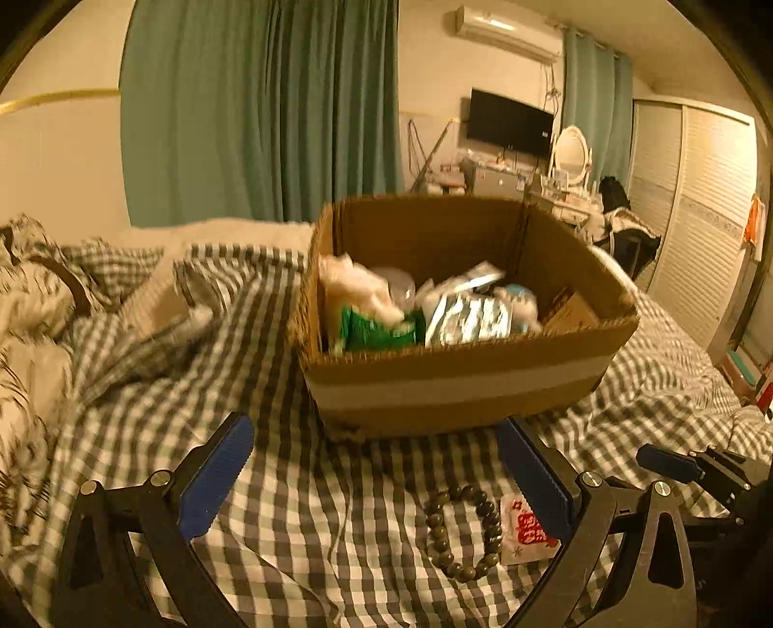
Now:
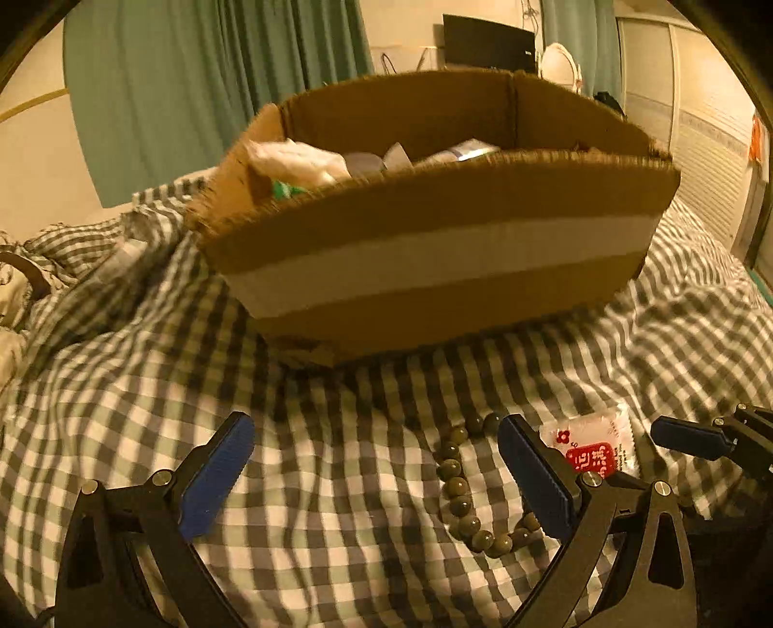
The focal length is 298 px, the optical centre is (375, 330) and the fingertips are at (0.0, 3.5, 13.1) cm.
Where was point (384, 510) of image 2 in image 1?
[390, 543]
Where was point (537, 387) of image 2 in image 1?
[503, 469]
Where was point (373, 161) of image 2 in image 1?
[406, 280]
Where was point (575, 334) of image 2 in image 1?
[538, 431]
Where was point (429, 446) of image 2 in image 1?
[421, 504]
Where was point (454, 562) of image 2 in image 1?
[435, 581]
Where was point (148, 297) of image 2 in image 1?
[201, 354]
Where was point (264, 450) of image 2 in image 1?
[309, 496]
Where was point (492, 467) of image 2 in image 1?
[464, 521]
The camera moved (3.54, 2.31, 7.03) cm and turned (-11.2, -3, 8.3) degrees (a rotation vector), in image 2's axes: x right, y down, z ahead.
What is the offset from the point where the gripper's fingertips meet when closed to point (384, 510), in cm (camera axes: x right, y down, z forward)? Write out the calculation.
In image 1: (390, 543)
Lens distortion: too large to triangulate
Depth by eye: about 13.7 cm
Right of the camera: about 0.5 cm
Down from the camera: about 9.5 cm
Offset = (right, down, depth) - fingertips = (0.5, 9.5, 13.7) - (0.0, 3.5, 13.1) = (0.5, 6.0, 0.6) cm
Between the fingers? no
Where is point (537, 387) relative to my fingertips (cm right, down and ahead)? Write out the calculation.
In image 1: (503, 469)
Lens distortion: too large to triangulate
Depth by eye: about 17.5 cm
Right of the camera: about 10.8 cm
Down from the camera: about 3.8 cm
Offset = (right, down, depth) - fingertips = (10.8, 3.8, 17.5) - (0.0, 3.5, 13.1) = (10.8, 0.3, 4.4) cm
Between the fingers? no
